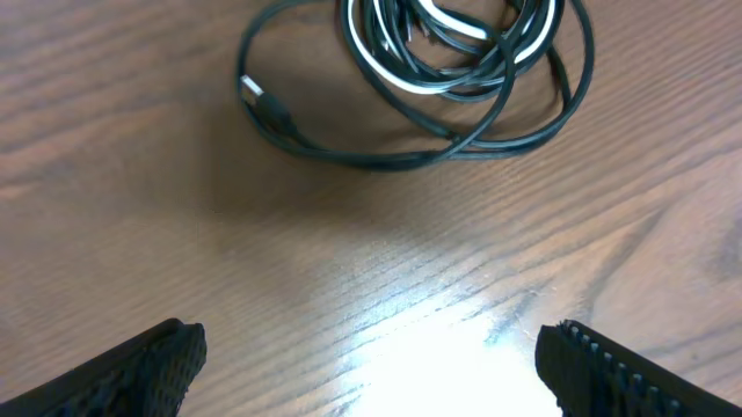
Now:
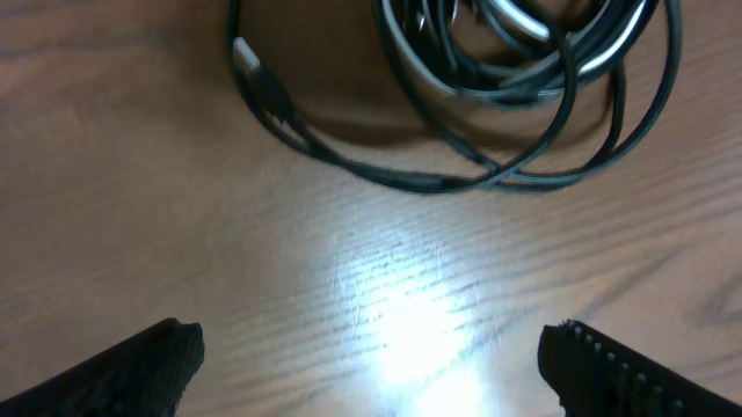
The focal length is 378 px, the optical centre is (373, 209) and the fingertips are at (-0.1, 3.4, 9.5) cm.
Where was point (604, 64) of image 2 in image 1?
[537, 51]
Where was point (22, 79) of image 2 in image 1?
[83, 140]
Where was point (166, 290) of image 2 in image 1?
[194, 307]
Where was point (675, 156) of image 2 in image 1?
[631, 120]
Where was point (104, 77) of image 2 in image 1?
[144, 128]
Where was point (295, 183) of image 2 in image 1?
[300, 189]
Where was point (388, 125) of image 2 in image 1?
[378, 131]
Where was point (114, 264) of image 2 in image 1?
[148, 288]
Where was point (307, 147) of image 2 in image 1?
[301, 148]
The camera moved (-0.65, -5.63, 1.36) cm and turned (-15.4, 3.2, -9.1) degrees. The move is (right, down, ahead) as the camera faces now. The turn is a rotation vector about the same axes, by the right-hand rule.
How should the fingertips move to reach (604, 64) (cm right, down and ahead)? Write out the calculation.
Same point in image 1: (537, 51)
Lens distortion: small
With the camera's turn undone = (537, 51) rotated by (15.4, -3.2, 9.1) degrees = (570, -48)
Disparity in y = -48 − 64 = -112 px
Pixels from centre = -48 − 209 = -257 px
Depth = (focal length × move down − pixels from centre × move ahead) / disparity = (378 × (-5.63) − (-257) × 1.36) / (-112) = (-2128.14 − (-349.52)) / (-112) = -1778.62 / (-112) = 15.9 cm
Right of the camera = (x − centre x) × depth / focal length = (604 − 373) × 15.9 / 378 = 9.7 cm
Down from the camera = (y − centre y) × depth / focal length = (64 − 209) × 15.9 / 378 = -6.1 cm
Offset = (right, down, depth) − fingertips = (9.7, -6.1, 15.9) − (-0.1, 3.4, 9.5) = (9.8, -9.5, 6.4) cm
Between the fingers? no
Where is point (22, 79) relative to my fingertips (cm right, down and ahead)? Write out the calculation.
Same point in image 1: (83, 140)
Lens distortion: small
With the camera's turn undone = (83, 140) rotated by (15.4, -3.2, 9.1) degrees = (38, -37)
Disparity in y = -37 − 79 = -116 px
Pixels from centre = -37 − 209 = -246 px
Depth = (focal length × move down − pixels from centre × move ahead) / disparity = (378 × (-5.63) − (-246) × 1.36) / (-116) = (-2128.14 − (-334.56)) / (-116) = -1793.58 / (-116) = 15.5 cm
Right of the camera ≈ -14.6 cm
Down from the camera ≈ -5.4 cm
Offset = (right, down, depth) − fingertips = (-14.6, -5.4, 15.5) − (-0.1, 3.4, 9.5) = (-14.5, -8.8, 6.0) cm
Between the fingers? no
